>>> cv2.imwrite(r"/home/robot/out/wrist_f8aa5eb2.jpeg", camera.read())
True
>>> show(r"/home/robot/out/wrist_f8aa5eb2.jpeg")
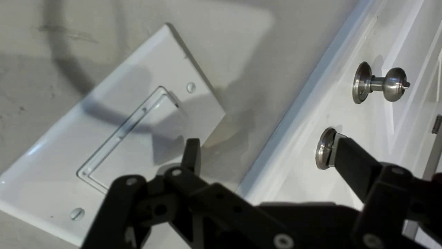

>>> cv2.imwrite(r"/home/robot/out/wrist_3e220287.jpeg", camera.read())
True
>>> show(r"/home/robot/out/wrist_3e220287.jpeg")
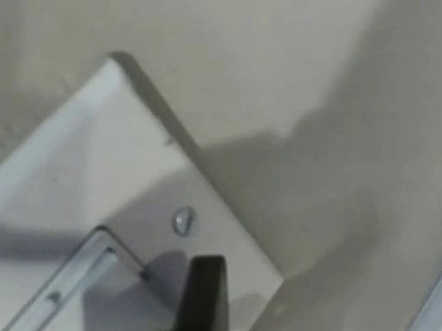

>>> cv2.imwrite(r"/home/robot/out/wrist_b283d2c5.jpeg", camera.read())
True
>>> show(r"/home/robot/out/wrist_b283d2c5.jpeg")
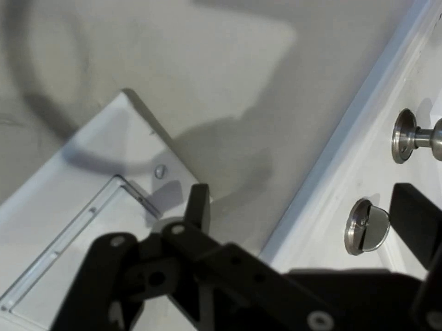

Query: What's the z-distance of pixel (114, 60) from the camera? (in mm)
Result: 150 millimeters
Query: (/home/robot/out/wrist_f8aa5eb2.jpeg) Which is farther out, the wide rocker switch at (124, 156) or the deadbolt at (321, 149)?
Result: The deadbolt
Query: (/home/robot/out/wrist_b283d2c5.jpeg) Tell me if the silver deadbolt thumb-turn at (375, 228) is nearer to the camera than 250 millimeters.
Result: No
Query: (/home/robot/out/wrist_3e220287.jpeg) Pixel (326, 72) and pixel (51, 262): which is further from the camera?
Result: Pixel (326, 72)
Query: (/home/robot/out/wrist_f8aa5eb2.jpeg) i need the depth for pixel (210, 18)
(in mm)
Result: 176 millimeters
